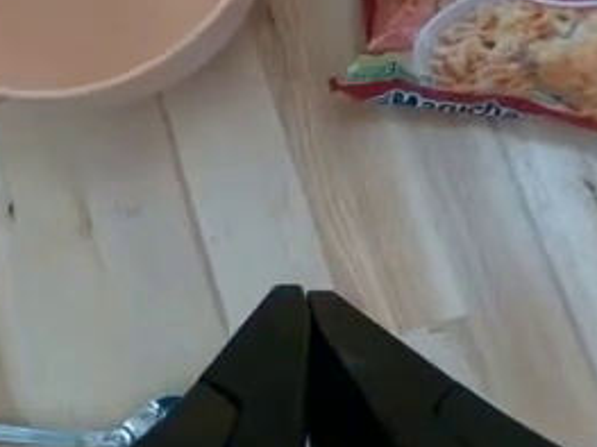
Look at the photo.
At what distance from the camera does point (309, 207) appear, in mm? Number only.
293

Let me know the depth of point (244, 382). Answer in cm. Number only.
7.4

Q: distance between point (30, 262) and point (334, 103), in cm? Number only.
14.3

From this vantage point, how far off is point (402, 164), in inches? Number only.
11.5

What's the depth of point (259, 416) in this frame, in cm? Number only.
6.7

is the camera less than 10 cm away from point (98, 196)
No

